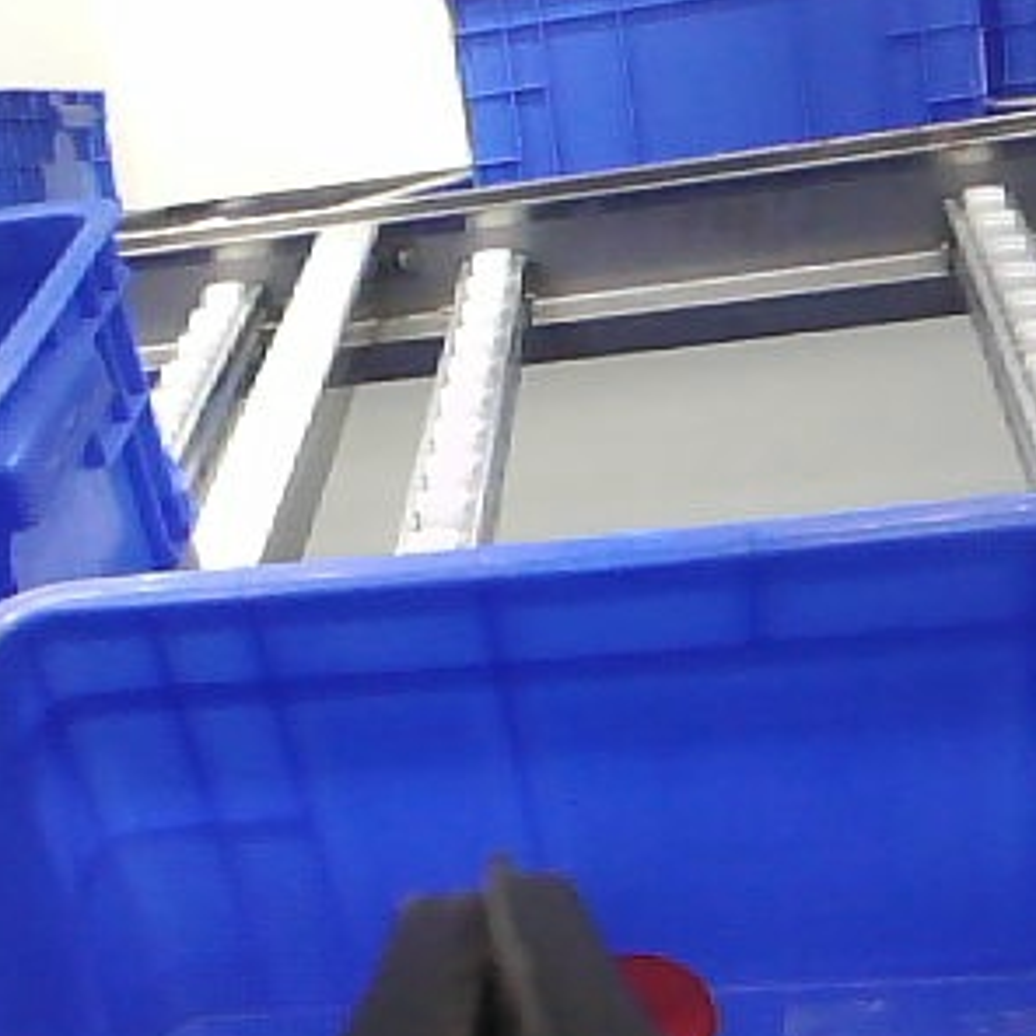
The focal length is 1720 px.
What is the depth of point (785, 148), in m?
1.094
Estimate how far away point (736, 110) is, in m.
1.441
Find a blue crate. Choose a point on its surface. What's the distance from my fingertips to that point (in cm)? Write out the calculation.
Where the fingertips would meet: pixel (498, 1017), depth ≈ 11.7 cm
Blue crate: pixel (841, 33), depth ≈ 141.6 cm
Ahead = object depth - fingertip depth = 141.6 - 11.7 = 129.9 cm
Right of the fingertips ≈ 31.4 cm
Down from the fingertips ≈ -45.0 cm
Distance = sqrt(ahead^2 + right^2 + down^2) = sqrt(129.9^2 + 31.4^2 + (-45.0)^2) = 141.0 cm
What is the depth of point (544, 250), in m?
1.116
